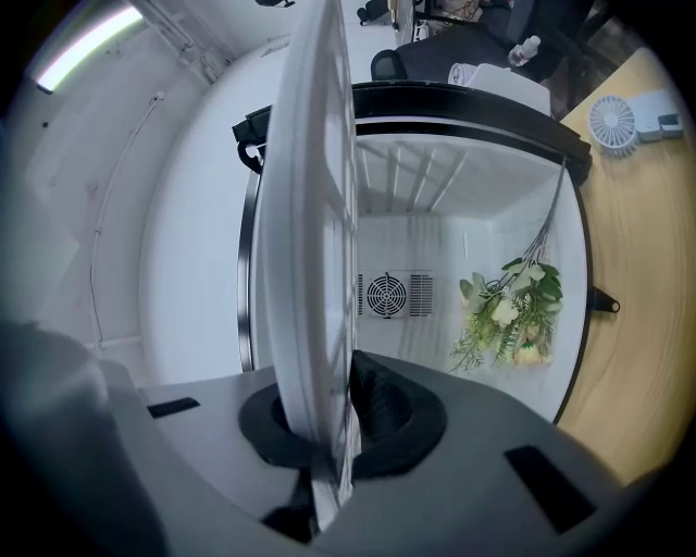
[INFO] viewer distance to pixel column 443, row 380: 0.069 metres
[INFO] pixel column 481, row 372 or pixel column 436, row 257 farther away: Pixel column 436, row 257
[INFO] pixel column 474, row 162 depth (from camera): 0.156 metres
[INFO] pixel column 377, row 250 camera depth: 0.339 metres
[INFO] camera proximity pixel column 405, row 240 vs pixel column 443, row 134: Pixel column 443, row 134
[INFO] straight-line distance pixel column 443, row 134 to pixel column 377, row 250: 0.234 metres
